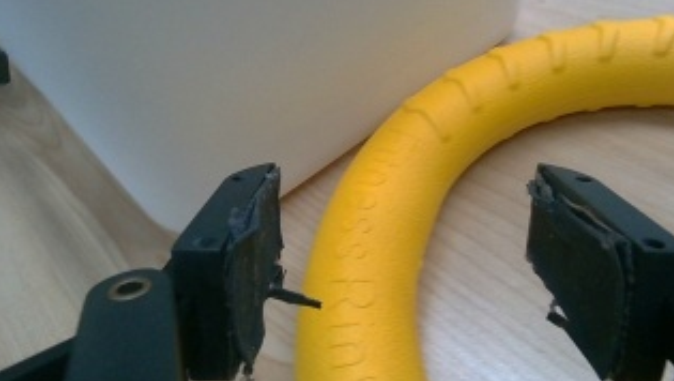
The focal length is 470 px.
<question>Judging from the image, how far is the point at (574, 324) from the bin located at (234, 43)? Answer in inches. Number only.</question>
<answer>5.4</answer>
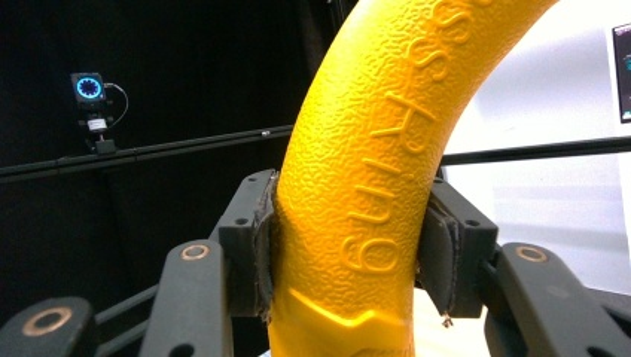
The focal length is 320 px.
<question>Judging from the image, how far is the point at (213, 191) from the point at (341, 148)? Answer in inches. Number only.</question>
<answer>45.1</answer>
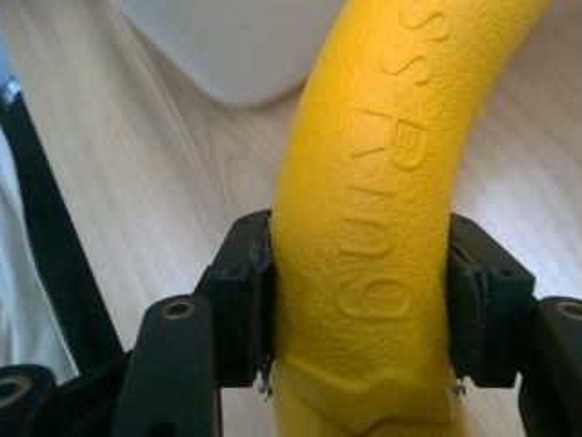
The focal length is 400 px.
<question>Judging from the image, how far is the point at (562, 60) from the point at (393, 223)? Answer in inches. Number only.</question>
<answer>6.2</answer>
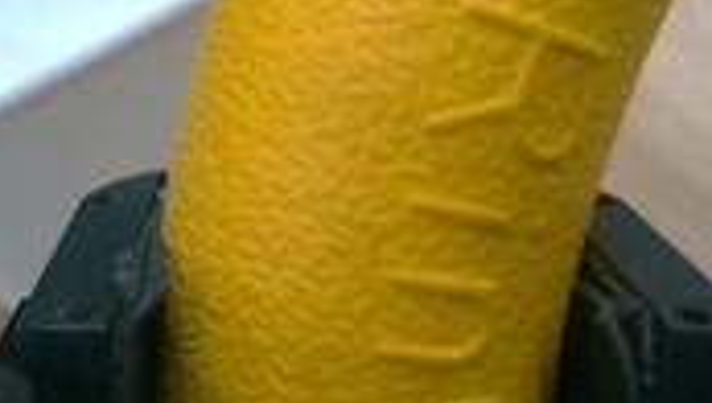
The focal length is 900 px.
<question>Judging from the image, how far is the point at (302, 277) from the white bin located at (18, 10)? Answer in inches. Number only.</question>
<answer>13.9</answer>
